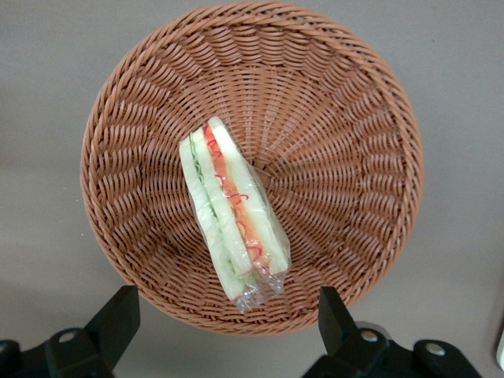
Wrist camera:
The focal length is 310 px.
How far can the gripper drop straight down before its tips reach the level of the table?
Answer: 6.5 inches
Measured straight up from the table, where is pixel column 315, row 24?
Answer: 2.2 inches
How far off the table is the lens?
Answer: 12.2 inches
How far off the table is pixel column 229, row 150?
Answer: 2.4 inches
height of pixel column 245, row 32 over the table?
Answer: 1.8 inches
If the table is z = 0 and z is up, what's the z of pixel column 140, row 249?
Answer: 1.3 inches
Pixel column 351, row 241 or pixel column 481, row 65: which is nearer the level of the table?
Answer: pixel column 481, row 65
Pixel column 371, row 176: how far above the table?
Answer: 0.9 inches
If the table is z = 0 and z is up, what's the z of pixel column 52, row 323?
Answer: 0.0 inches
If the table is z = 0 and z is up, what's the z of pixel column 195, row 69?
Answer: 0.7 inches
